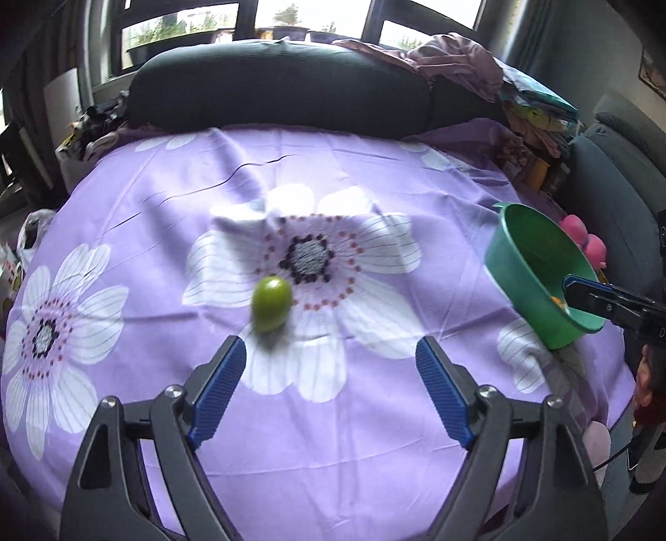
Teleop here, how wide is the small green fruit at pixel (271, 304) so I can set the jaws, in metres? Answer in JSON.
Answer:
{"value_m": 0.033}
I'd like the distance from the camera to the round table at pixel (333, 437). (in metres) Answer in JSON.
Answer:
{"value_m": 0.146}
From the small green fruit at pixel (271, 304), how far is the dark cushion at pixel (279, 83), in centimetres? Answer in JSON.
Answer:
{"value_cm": 49.6}
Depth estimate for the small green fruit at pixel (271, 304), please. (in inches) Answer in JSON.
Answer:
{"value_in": 7.3}
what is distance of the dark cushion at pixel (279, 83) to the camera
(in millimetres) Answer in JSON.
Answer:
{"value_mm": 426}
